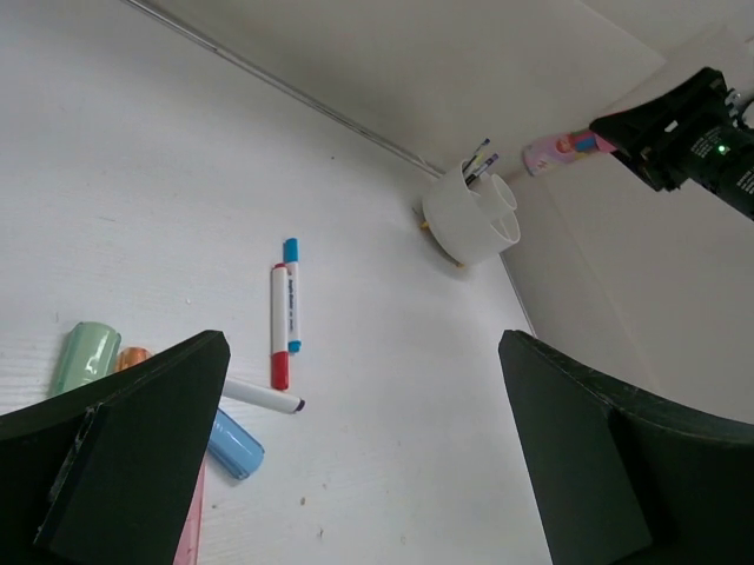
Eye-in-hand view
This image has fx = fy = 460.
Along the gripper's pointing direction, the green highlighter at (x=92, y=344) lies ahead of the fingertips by 6.3 centimetres.
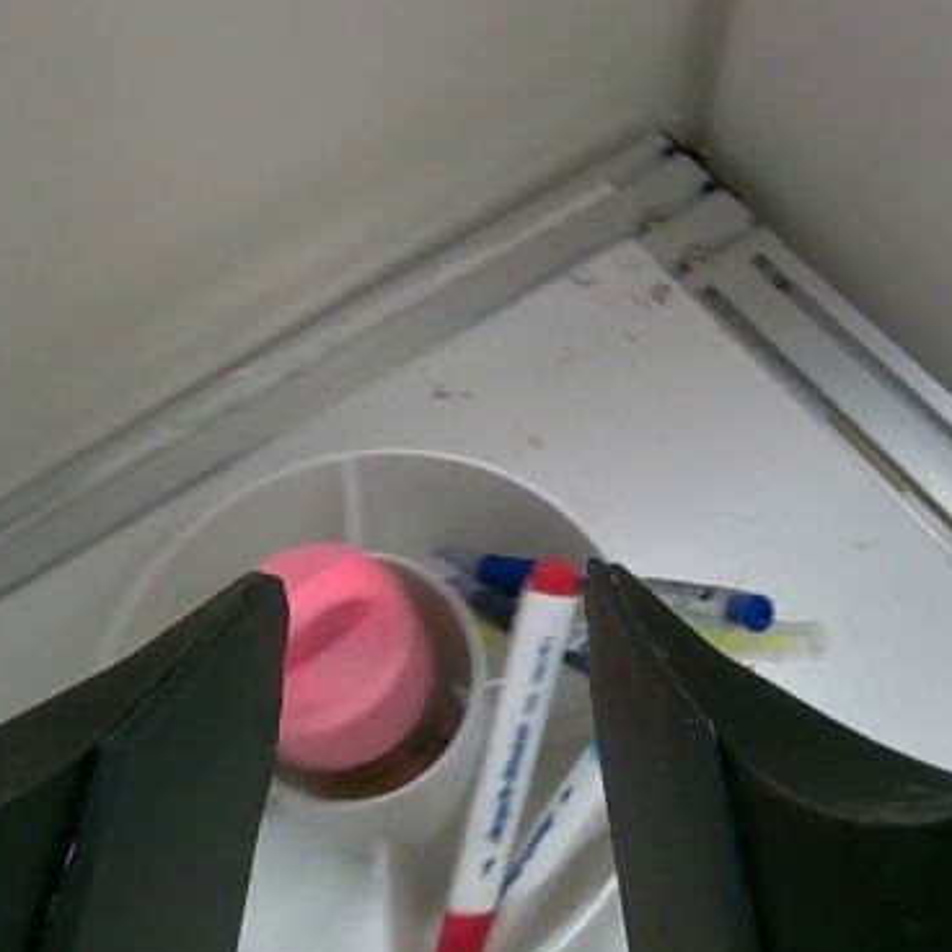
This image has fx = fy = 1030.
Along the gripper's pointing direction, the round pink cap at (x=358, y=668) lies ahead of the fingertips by 1.5 centimetres.
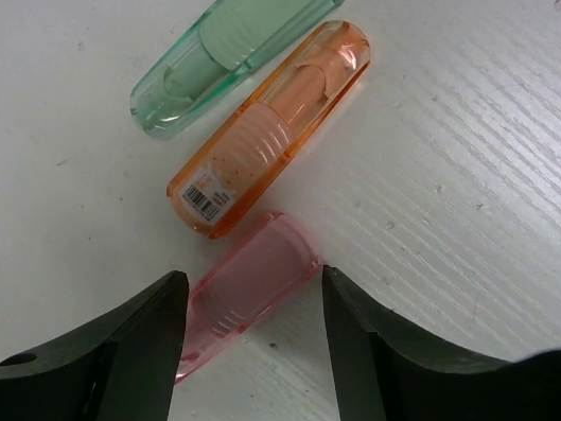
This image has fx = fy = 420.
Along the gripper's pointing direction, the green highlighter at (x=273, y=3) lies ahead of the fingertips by 5.3 centimetres.
